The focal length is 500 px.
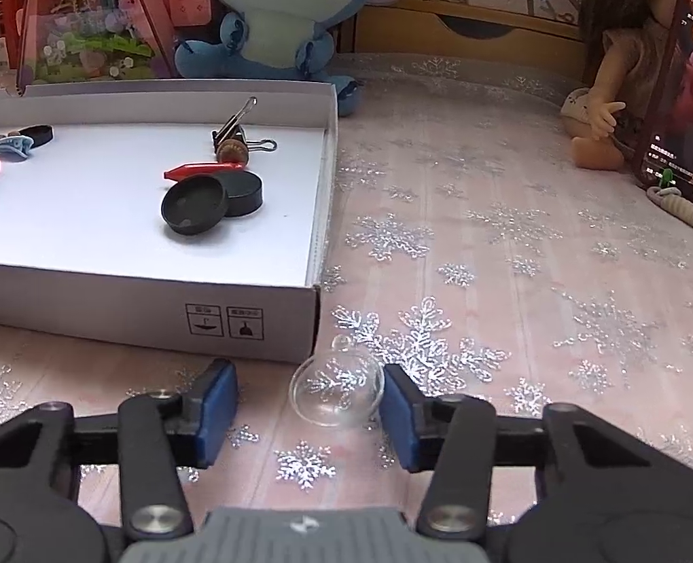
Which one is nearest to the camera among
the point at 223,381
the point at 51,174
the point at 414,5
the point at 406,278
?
the point at 223,381

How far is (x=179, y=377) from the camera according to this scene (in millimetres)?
167

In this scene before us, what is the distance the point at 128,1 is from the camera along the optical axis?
0.35 m

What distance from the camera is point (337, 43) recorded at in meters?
0.45

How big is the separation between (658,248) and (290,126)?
254 mm

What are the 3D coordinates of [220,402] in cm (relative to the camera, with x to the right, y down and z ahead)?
(-3.0, 2.9, 11.6)

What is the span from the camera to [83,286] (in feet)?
0.51

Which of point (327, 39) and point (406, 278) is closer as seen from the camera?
point (406, 278)

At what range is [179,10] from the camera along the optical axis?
1.256 ft

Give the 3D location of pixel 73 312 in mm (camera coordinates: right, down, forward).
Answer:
(-97, 12, 163)

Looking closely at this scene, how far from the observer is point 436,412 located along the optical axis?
0.11 meters

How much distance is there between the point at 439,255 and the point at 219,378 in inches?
5.59

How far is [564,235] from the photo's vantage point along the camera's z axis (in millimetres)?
260

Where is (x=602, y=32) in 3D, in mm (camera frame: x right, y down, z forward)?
(226, -209, 359)

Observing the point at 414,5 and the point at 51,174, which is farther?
the point at 414,5

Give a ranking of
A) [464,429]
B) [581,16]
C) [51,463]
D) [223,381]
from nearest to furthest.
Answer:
[51,463]
[464,429]
[223,381]
[581,16]

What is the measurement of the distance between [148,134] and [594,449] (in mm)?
330

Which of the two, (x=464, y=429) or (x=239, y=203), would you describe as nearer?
(x=464, y=429)

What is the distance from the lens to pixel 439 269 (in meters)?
0.23

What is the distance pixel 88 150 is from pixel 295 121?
144mm

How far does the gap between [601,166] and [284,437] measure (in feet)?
1.02

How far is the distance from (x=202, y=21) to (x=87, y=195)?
0.750 ft

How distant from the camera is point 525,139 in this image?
367mm
